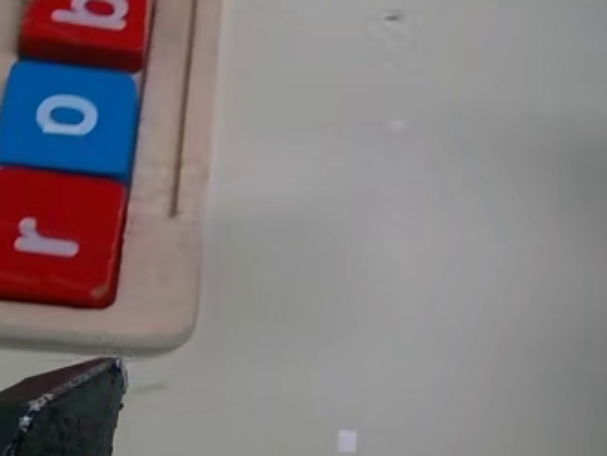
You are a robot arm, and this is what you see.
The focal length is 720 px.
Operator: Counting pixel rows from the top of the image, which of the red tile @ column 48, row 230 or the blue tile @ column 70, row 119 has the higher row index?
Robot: the red tile
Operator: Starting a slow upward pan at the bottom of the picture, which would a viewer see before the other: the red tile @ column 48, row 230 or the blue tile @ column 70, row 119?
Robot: the red tile
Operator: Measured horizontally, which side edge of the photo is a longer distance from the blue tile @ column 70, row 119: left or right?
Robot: right
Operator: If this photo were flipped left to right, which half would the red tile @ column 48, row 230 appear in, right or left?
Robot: right
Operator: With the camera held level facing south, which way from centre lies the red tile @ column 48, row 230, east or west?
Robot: east
